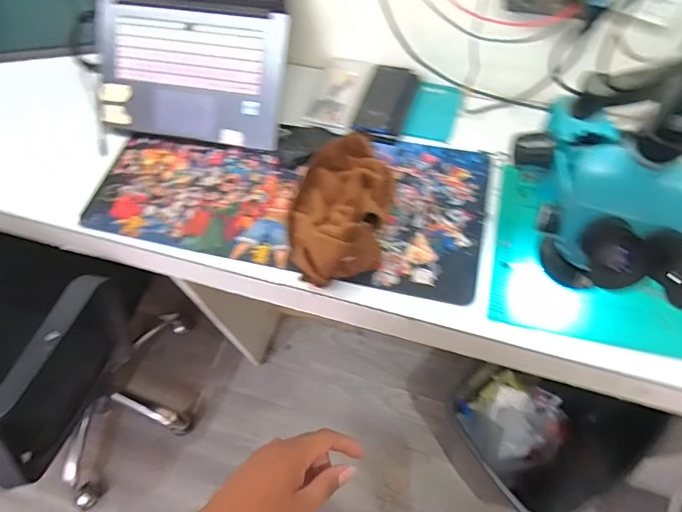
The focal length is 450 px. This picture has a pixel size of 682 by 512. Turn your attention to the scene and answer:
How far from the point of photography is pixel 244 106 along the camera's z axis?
0.80 meters

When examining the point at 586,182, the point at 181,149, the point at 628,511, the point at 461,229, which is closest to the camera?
the point at 586,182

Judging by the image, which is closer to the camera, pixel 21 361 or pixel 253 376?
pixel 21 361

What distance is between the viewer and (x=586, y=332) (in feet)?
2.19

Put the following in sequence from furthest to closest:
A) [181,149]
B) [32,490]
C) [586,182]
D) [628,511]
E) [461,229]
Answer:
[32,490] > [628,511] > [181,149] > [461,229] > [586,182]

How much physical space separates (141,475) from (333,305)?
937mm

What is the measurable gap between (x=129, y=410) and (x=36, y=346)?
2.273ft

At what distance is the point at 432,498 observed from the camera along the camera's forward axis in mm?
1232

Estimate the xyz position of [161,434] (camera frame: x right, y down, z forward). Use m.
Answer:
(-0.536, 0.534, 1.340)

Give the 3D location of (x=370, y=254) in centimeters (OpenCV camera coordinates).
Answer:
(4.3, -0.1, 66.1)

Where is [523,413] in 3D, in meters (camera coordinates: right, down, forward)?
(0.517, 0.446, 1.273)

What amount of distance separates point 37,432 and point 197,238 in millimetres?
520

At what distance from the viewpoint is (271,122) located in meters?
0.80

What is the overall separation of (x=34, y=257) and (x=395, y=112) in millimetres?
971

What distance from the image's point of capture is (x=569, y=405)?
123.3cm

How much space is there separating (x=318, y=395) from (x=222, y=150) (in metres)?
0.87

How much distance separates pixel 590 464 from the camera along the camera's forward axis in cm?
112.9

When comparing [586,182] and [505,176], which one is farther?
[505,176]

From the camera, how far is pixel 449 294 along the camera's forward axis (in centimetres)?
67.8

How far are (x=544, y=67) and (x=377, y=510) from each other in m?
1.13

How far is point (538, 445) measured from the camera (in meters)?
1.21

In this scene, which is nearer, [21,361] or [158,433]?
[21,361]

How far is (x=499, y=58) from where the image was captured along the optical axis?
0.78 m
